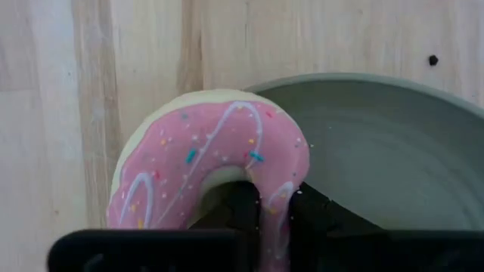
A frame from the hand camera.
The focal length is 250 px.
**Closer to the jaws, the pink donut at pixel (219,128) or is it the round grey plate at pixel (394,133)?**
pink donut

